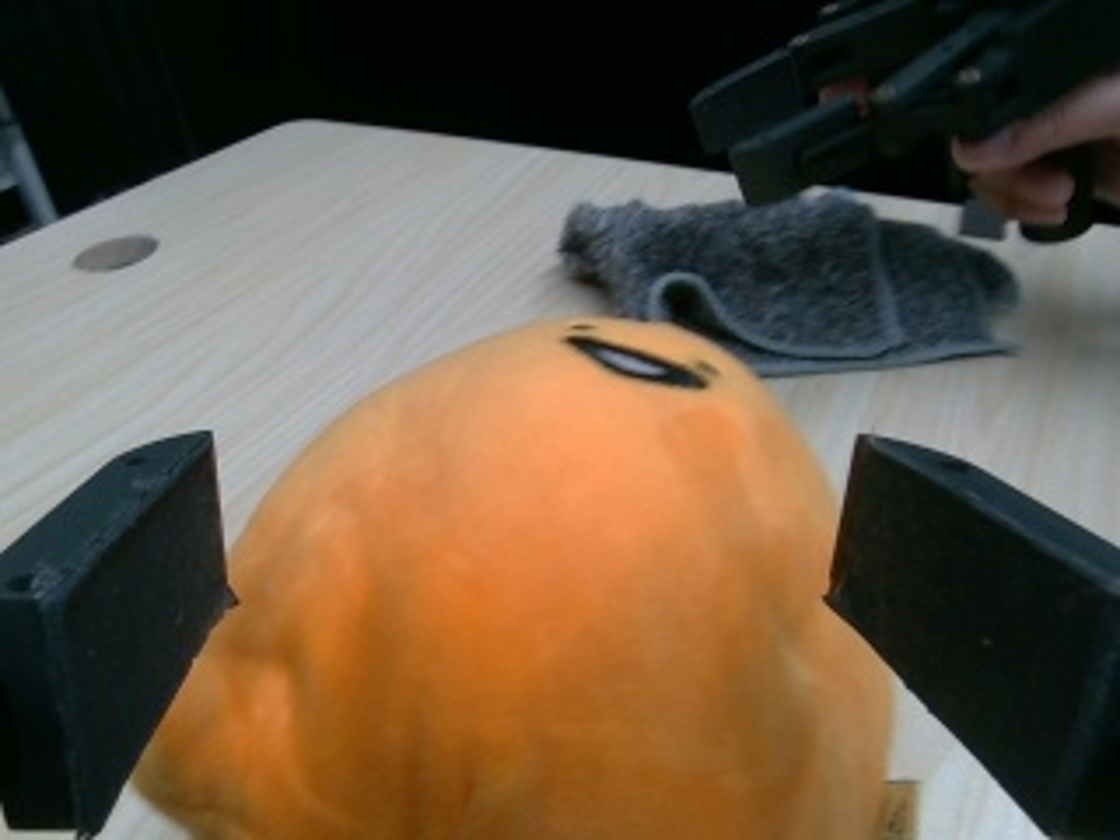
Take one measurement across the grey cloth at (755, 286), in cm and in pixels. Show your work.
Physical size ≈ 18.2 cm
Edges: (608, 293), (1011, 275)
Size in pixels = √((1011 - 608)² + (293 - 275)²) = 403 px
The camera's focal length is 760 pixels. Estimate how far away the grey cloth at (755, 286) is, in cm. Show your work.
Depth = focal length × physical size / size in pixels = 760 × 18.2 / 403 = 34.3 cm
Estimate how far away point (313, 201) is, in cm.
49.6
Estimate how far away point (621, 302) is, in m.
0.326
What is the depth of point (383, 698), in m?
0.091
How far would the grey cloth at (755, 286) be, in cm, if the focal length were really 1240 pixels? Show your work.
Depth = focal length × physical size / size in pixels = 1240 × 18.2 / 403 = 56.0 cm
